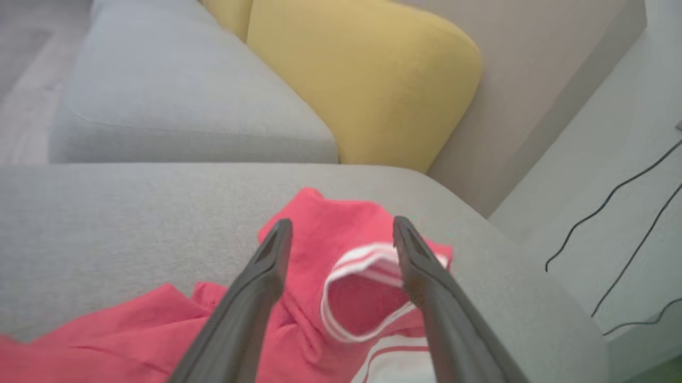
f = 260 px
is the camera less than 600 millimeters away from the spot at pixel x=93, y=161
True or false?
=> true
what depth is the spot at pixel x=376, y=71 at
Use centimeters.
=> 64 centimeters
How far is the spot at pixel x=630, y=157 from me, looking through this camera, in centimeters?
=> 69 centimeters
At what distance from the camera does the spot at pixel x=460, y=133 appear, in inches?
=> 32 inches
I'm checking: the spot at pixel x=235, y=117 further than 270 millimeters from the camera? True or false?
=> true
